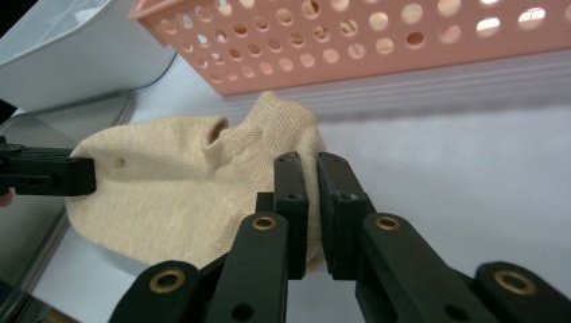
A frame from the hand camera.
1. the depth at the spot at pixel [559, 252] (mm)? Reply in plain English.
Roughly 99 mm from the viewpoint.
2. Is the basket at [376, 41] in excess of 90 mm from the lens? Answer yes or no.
yes
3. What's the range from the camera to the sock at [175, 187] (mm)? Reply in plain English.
Maybe 159 mm.
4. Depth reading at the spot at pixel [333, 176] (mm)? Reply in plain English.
Estimated at 88 mm.
